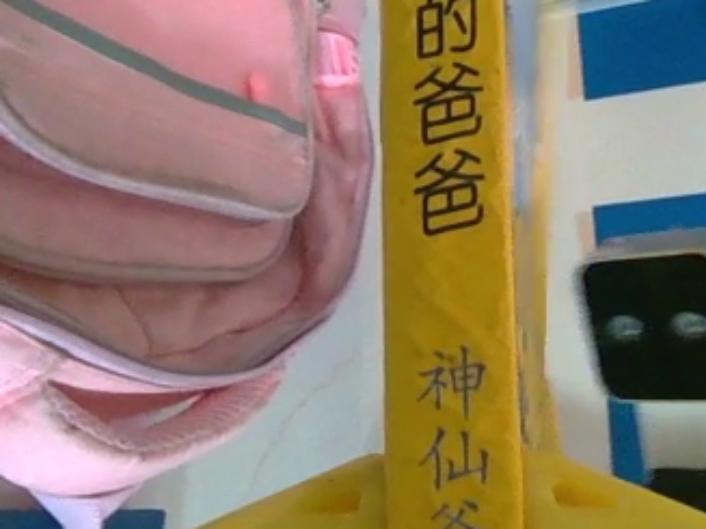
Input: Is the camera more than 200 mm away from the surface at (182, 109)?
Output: Yep.
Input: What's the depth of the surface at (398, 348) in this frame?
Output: About 7 cm.
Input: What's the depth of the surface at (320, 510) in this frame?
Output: Roughly 8 cm.
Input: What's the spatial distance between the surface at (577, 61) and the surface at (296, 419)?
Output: Close to 49 cm.
